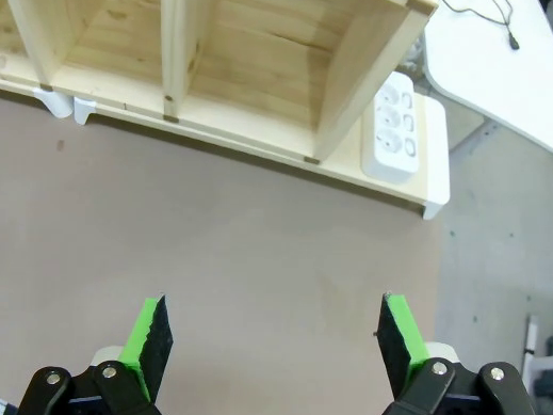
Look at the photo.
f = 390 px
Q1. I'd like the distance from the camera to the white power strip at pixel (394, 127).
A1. About 512 mm

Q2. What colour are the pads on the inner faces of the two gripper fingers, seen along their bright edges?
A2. The bright edges of the gripper pads are green.

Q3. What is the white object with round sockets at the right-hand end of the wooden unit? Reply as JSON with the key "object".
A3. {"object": "power strip"}

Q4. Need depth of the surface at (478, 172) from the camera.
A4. About 1839 mm

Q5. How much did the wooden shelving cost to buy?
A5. The photo doesn't show what the wooden shelving cost, so I can't tell.

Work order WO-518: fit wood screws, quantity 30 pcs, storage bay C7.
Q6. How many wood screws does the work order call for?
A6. 30 pcs

